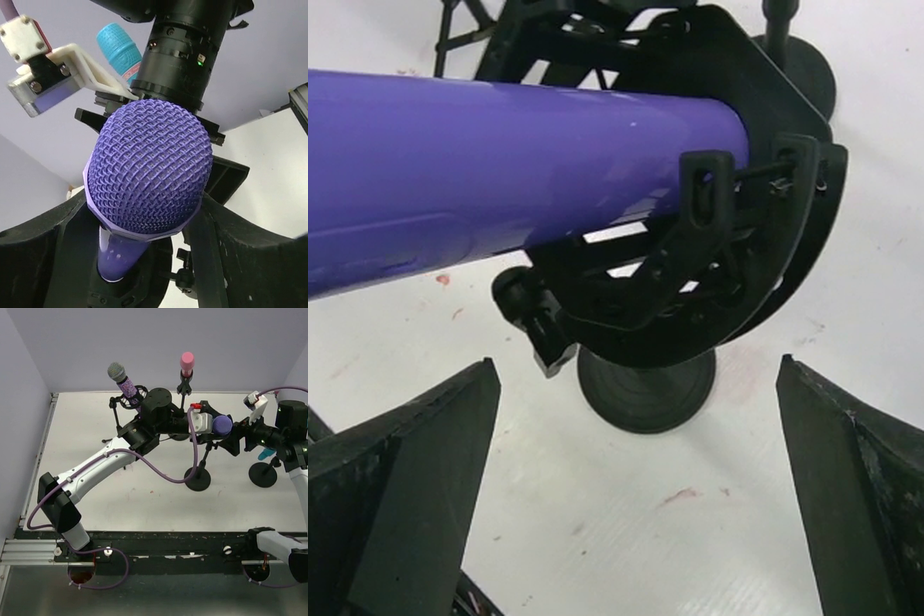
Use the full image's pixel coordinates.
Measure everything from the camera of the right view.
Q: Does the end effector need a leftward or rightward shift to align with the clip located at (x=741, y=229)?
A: right
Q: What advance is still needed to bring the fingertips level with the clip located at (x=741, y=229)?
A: around 0.4 inches
